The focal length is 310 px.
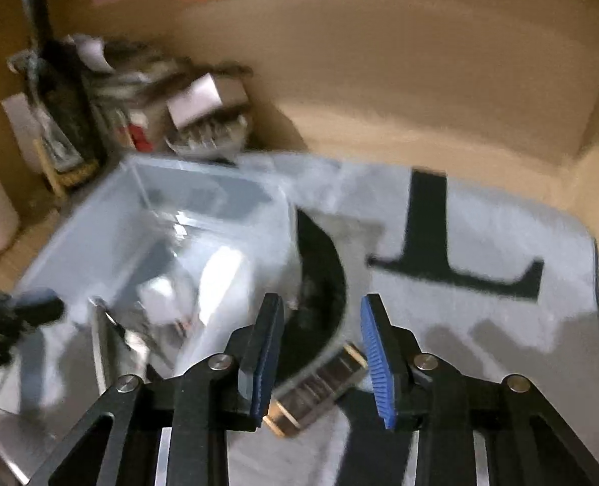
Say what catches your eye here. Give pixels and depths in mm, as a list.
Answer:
- grey mat (503,323): 205 mm

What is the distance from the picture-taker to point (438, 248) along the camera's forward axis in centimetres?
26.1

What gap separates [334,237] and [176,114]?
0.234m

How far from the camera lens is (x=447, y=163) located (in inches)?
13.65

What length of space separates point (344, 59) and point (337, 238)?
0.201 m

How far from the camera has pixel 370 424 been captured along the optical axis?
6.63 inches

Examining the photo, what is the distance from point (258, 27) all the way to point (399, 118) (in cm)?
19.9

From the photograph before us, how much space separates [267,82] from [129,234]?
240mm

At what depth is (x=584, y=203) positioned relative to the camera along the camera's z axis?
0.786 feet

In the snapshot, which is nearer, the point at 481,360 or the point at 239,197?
the point at 481,360

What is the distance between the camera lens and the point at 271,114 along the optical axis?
37.6cm

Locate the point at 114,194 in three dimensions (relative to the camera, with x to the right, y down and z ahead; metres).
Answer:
(-0.164, -0.041, 0.238)

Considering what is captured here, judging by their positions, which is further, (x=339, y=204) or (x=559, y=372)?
(x=339, y=204)

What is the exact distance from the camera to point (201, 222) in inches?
11.02

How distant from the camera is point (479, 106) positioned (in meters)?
0.281

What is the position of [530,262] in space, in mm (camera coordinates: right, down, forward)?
(221, 22, 239)

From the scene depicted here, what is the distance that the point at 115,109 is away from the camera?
0.978 ft

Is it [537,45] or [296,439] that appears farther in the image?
[537,45]
